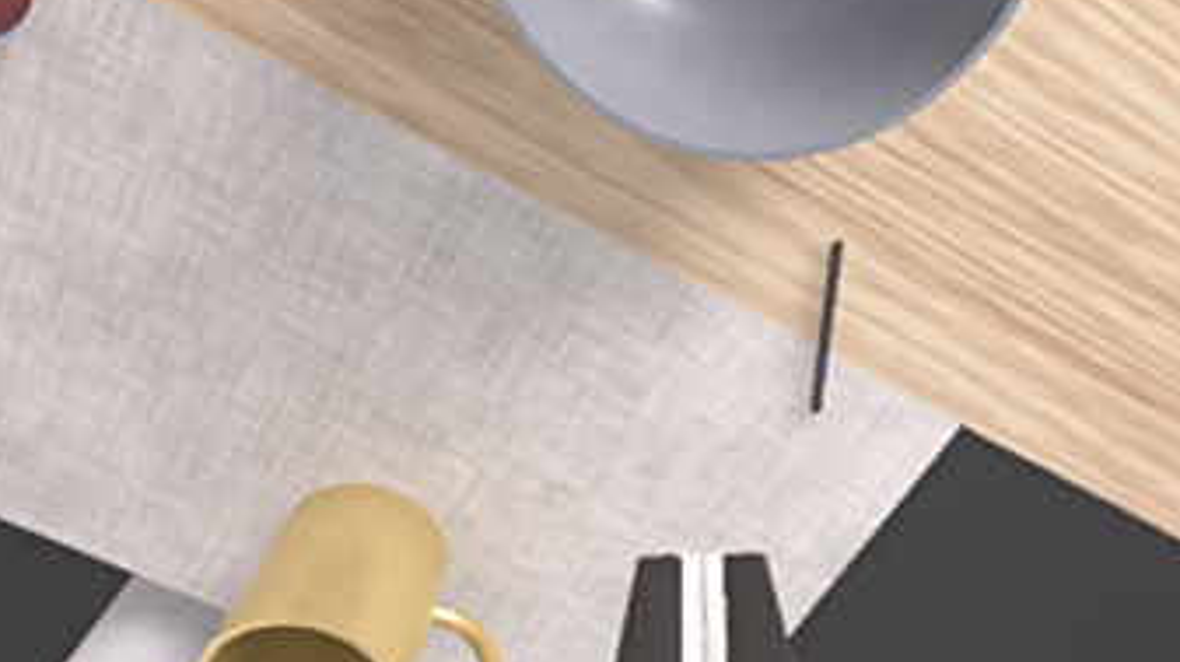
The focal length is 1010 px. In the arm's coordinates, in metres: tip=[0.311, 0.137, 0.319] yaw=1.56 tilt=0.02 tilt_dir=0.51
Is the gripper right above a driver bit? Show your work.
Driver bit: pixel (828, 323)
Spot straight below the gripper: (686, 90)
Offset right in the picture ≈ 0.054 m
Offset up in the picture ≈ -0.098 m
Picture right, in the arm's axes = (cos(yaw), sin(yaw)) = (cos(1.56), sin(1.56)) = (0.011, 1.000)
Picture up, in the arm's axes = (-sin(yaw), cos(yaw)) = (-1.000, 0.011)
Move = offset right × picture right + offset up × picture up = 0.054 × (0.011, 1.000) + (-0.098) × (-1.000, 0.011) = (0.099, 0.053) m
New position = tip + move = (0.311, 0.137) + (0.099, 0.053) = (0.410, 0.190) m
Distance to move = √(0.099² + 0.053²) = 0.112 m
Lined up (within 0.02 m)? 0.112 ≥ 0.02, so no
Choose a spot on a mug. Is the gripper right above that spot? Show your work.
Mug: pixel (362, 593)
Spot straight below the gripper: (686, 90)
Offset right in the picture ≈ -0.126 m
Offset up in the picture ≈ -0.177 m
Picture right, in the arm's axes = (cos(yaw), sin(yaw)) = (cos(1.56), sin(1.56)) = (0.011, 1.000)
Picture up, in the arm's axes = (-sin(yaw), cos(yaw)) = (-1.000, 0.011)
Move = offset right × picture right + offset up × picture up = -0.126 × (0.011, 1.000) + (-0.177) × (-1.000, 0.011) = (0.176, -0.128) m
New position = tip + move = (0.311, 0.137) + (0.176, -0.128) = (0.487, 0.009) m
Distance to move = √(0.176² + (-0.128)²) = 0.218 m
Lined up (within 0.02 m)? 0.218 ≥ 0.02, so no
